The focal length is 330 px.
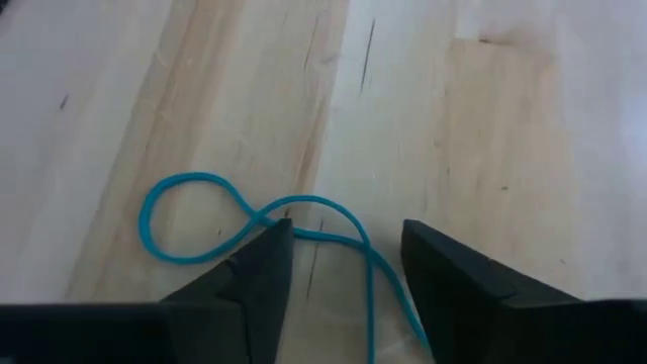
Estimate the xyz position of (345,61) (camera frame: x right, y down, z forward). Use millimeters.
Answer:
(9, -44, 122)

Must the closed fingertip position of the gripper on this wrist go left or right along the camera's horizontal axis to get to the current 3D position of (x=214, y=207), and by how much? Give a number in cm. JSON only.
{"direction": "left", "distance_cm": 4.4}

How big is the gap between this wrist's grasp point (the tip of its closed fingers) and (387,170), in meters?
0.025

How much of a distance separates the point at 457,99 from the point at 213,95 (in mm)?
87

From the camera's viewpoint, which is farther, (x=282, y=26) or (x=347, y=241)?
(x=282, y=26)

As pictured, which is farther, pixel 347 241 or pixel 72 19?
pixel 72 19

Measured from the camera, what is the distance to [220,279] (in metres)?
0.065

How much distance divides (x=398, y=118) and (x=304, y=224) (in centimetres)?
5.0

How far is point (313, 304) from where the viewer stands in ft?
0.317

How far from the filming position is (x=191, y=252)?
0.325ft

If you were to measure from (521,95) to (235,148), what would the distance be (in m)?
0.105

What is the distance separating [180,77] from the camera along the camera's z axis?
11.7 centimetres

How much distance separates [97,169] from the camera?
106 mm

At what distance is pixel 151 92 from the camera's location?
115 mm

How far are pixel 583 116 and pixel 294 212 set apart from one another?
0.363 ft

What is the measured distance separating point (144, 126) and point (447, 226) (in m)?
0.105

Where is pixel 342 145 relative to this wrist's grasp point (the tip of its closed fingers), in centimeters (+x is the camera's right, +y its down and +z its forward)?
(-0.4, -3.0, 0.3)

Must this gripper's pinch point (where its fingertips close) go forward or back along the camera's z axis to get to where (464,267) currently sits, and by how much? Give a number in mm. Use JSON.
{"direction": "back", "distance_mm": 36}

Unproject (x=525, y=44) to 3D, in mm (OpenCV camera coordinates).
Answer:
(80, -53, 128)

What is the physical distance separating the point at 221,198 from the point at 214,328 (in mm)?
66

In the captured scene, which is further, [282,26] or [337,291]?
[282,26]

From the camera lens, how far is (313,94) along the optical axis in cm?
11.7

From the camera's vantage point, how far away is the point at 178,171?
0.107 metres

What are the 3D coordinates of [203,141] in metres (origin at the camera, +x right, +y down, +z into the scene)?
(-0.040, -0.013, 0.110)

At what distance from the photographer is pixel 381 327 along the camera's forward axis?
9.5 cm
